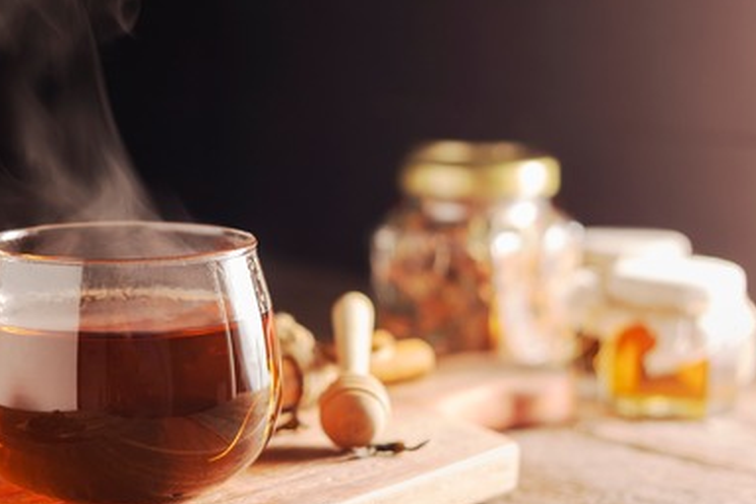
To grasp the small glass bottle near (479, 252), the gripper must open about 4 in.
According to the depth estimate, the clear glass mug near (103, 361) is 31 in from the camera.
